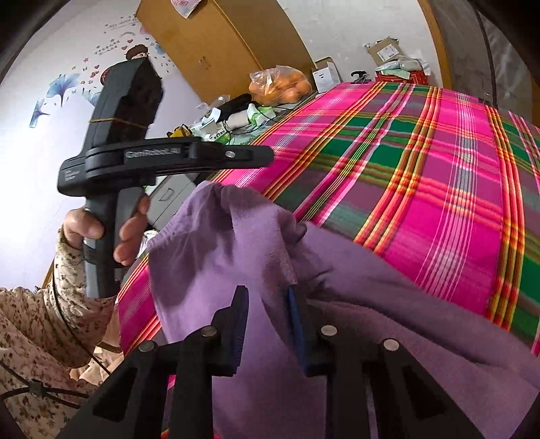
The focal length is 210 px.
1. Let me know whether the surface at (x=300, y=227) is farther from the camera than 0.2 m. (yes/no)
no
2. Is the separation between the surface at (x=166, y=235) and the camera under 0.2 m? (yes/no)
no
3. Work out how far the surface at (x=260, y=147) is from the camera's viewpoint.
0.160 m
4. What's the z-distance of the surface at (x=222, y=331) from the camera?
0.079 m
5. How far back from the lens is the surface at (x=339, y=166)?
0.224 m
6. Distance from camera: which is greater, the surface at (x=104, y=319) or the surface at (x=319, y=356)?
the surface at (x=104, y=319)
7. Can you measure the surface at (x=319, y=356) to the surface at (x=300, y=227)?
0.118 m
